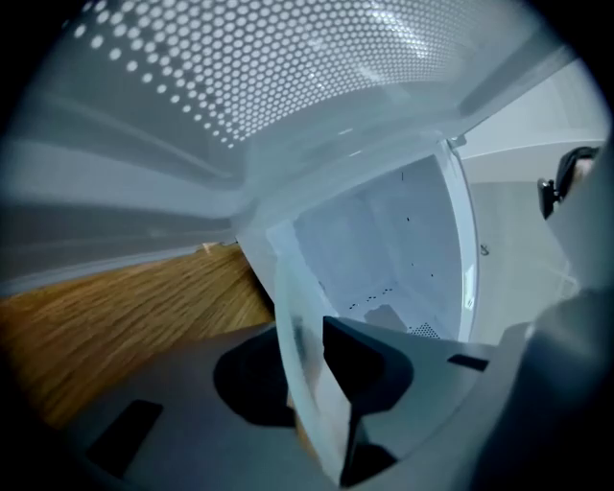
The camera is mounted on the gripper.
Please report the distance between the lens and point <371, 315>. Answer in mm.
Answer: 310 mm
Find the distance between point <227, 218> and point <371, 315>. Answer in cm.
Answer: 35.7 cm
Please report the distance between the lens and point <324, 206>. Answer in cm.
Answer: 34.5 cm
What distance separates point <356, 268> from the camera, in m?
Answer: 0.372 m
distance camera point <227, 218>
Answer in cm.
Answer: 7.1 cm
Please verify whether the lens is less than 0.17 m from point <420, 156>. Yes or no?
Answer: yes
